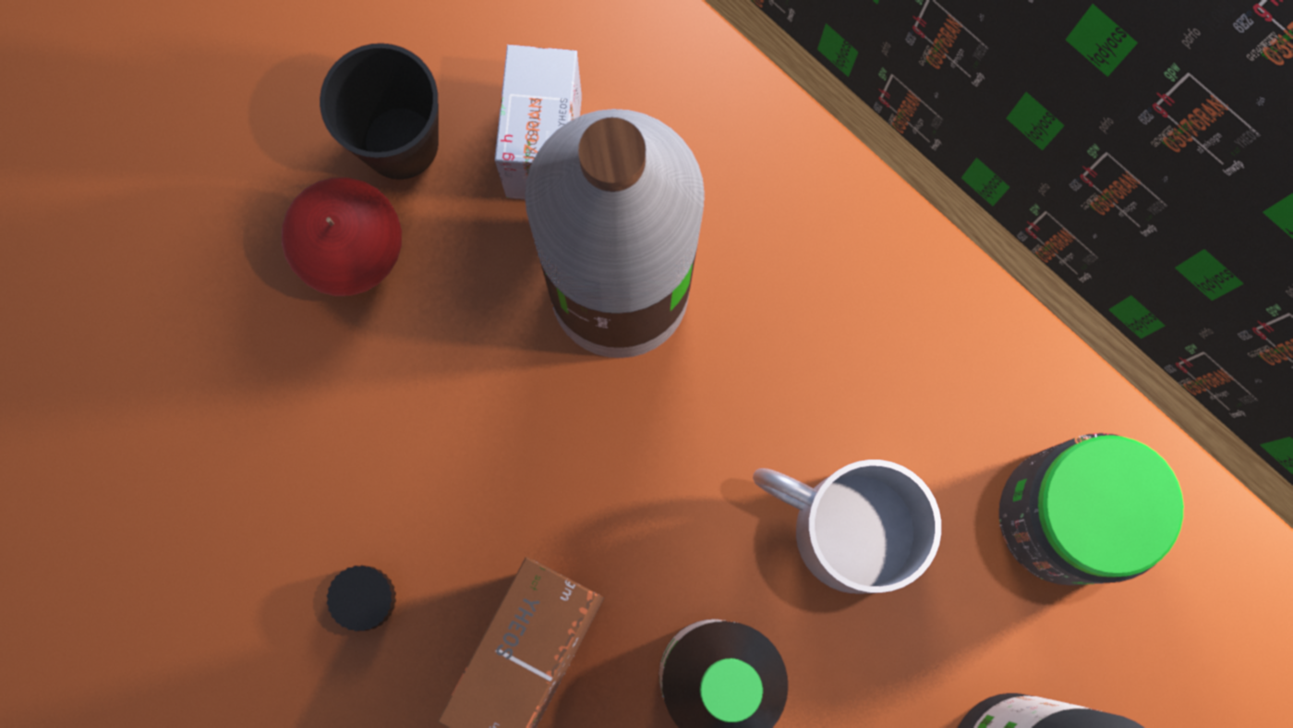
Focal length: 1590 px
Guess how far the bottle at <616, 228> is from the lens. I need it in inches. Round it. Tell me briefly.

About 29 inches.

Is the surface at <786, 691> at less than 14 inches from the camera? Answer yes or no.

No.

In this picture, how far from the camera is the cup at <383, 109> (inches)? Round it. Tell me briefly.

Maybe 40 inches.

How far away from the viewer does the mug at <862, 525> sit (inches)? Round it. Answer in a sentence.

That's 39 inches.

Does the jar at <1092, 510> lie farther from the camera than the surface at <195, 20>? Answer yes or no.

No.

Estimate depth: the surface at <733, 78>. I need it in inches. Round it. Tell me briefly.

Depth: 41 inches.

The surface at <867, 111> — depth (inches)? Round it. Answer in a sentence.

The surface at <867, 111> sits about 77 inches away.

